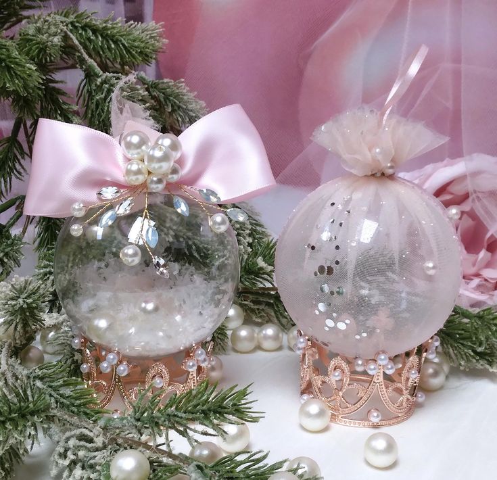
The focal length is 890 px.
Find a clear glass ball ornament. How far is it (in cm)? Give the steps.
Position in the image: (140, 284)
Endpoints: (56, 285), (239, 272)
Size in the image = sqrt((239 - 56)**2 + (285 - 272)**2) = 183 px
Physical size ~ 7.7 cm
Distance from the camera = focal length * physical size / size in the image = 890 * 7.7 / 183 = 37.4 cm
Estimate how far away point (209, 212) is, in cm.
38.4
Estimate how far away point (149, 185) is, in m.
0.37
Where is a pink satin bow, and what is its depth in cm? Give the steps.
Position in the image: (105, 161)
Endpoints: (32, 170), (265, 151)
Size in the image = sqrt((265 - 32)**2 + (170 - 151)**2) = 234 px
Physical size ~ 10.1 cm
Distance from the camera = focal length * physical size / size in the image = 890 * 10.1 / 234 = 38.4 cm
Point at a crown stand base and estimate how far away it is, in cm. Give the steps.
Position in the image: (362, 387)
Endpoints: (300, 378), (415, 393)
Size in the image = sqrt((415 - 300)**2 + (393 - 378)**2) = 116 px
Physical size ~ 5.3 cm
Distance from the camera = focal length * physical size / size in the image = 890 * 5.3 / 116 = 40.7 cm
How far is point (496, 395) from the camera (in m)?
0.42
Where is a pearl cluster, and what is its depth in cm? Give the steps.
Position in the image: (151, 159)
Endpoints: (121, 142), (180, 175)
Size in the image = sqrt((180 - 121)**2 + (175 - 142)**2) = 68 px
Physical size ~ 2.8 cm
Distance from the camera = focal length * physical size / size in the image = 890 * 2.8 / 68 = 36.6 cm
